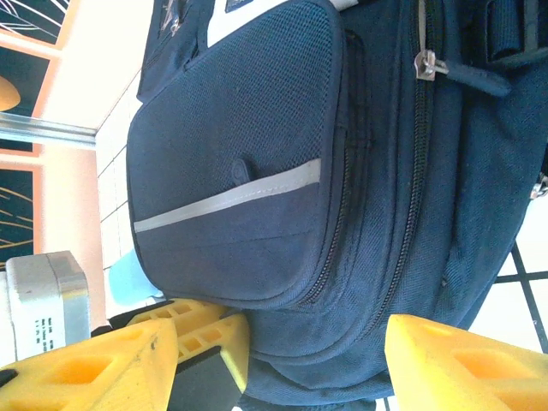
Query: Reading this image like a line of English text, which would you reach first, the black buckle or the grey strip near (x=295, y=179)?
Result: the grey strip
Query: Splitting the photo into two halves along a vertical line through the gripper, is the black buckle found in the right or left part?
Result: right
